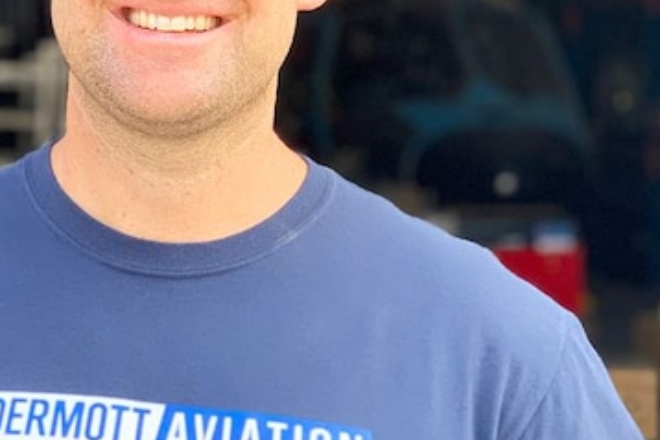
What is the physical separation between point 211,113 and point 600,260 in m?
13.3

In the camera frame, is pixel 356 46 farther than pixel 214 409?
Yes

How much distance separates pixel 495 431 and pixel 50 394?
0.39 metres

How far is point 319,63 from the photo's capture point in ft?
43.2

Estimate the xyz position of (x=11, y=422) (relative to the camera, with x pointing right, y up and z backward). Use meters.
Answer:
(-0.28, -0.18, -1.44)

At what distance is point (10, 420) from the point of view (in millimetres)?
1444

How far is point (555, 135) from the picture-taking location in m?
12.2

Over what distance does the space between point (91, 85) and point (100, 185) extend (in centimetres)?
9

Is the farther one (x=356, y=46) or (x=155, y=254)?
(x=356, y=46)

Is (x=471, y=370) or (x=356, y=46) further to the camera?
(x=356, y=46)

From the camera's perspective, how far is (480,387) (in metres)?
1.49

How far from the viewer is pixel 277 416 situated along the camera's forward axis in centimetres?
144

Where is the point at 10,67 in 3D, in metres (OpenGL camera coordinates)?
(-2.73, 1.30, -13.98)

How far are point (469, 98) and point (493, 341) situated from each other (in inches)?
425

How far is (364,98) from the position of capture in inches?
504

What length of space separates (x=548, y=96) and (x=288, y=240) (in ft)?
36.7

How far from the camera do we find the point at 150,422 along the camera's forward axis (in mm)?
1435

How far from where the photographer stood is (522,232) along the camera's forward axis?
351 inches

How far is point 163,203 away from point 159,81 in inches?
4.4

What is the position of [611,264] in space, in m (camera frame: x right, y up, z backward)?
(2.42, -0.38, -14.49)

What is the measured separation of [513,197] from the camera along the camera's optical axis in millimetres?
11938
